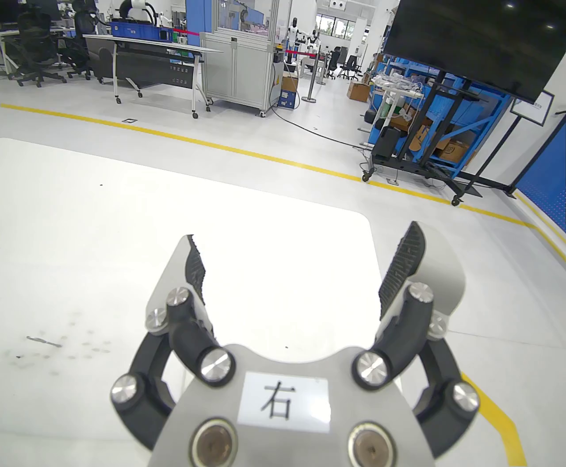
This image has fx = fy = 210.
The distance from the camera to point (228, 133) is 7.7 ft.
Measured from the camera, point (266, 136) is 8.1 ft away.
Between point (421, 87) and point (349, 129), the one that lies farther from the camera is point (349, 129).
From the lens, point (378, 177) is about 7.1 ft away.
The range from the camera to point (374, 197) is 6.1 ft.
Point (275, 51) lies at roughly 8.8 ft from the camera.
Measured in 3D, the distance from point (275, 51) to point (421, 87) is 6.2 ft.
